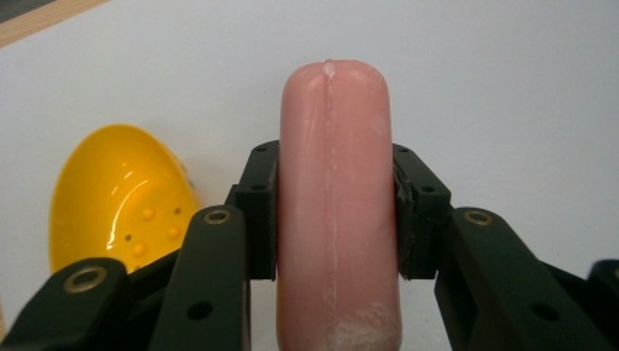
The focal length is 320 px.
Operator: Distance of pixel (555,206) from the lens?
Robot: approx. 20.7 centimetres
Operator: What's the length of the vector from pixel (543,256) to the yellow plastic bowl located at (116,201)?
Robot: approx. 26.3 centimetres
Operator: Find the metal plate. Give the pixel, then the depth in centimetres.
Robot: metal plate not visible
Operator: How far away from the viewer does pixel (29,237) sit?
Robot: approx. 21.0 centimetres
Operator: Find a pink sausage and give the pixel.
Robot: (336,204)
